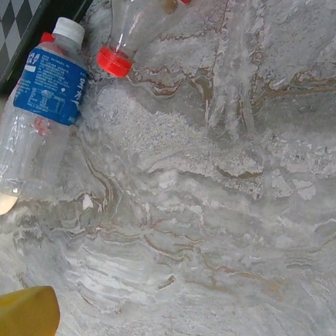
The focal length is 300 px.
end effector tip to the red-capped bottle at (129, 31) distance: 10.6 inches
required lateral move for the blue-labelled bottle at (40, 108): left
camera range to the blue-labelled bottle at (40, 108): 12.8 inches
